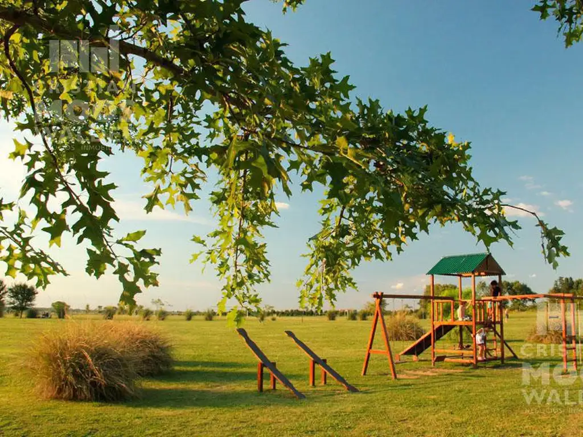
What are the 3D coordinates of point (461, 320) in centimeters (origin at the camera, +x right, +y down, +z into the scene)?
(555, 334, 1623)

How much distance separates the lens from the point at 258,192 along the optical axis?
4023 millimetres

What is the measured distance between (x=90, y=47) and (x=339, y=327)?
101 feet

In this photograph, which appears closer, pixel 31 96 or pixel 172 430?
pixel 31 96

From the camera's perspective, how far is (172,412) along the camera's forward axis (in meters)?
8.88

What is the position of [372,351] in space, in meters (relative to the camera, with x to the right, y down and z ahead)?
(2.23, 3.66, 13.63)

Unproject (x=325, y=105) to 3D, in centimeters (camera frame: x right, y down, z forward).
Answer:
(23, -77, 337)

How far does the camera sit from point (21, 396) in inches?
392

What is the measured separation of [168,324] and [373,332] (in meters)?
23.7

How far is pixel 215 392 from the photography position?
10898mm

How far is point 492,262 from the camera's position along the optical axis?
1719 centimetres

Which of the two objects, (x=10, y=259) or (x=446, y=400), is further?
(x=446, y=400)

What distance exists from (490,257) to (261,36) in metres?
15.8

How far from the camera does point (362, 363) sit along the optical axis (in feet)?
52.9

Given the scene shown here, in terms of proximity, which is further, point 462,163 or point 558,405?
point 558,405

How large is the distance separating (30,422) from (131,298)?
645cm

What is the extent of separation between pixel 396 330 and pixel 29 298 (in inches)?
1531

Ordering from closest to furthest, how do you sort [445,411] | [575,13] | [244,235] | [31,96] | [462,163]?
1. [31,96]
2. [462,163]
3. [244,235]
4. [575,13]
5. [445,411]

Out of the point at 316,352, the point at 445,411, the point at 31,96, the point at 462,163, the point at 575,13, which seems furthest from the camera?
the point at 316,352

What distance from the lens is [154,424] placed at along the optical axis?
7.96 metres

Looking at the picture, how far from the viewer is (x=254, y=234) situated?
6297mm

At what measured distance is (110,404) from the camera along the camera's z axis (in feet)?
30.7

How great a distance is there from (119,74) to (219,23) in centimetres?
179
